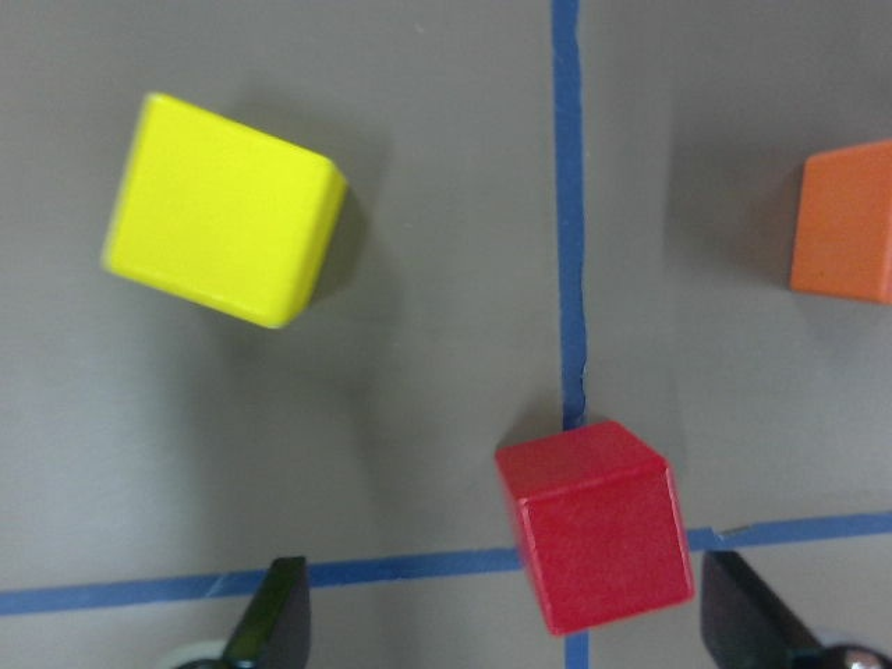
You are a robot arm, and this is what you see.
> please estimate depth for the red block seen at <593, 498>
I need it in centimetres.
19.5 centimetres.
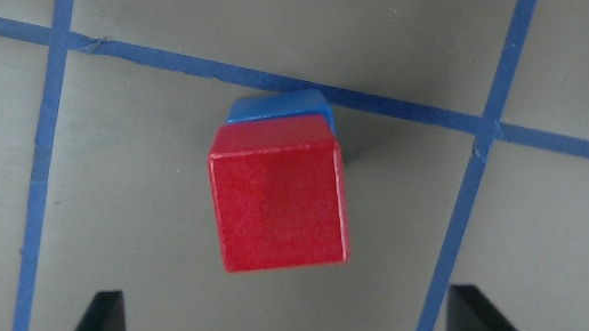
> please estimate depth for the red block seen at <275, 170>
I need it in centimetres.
19.8 centimetres.
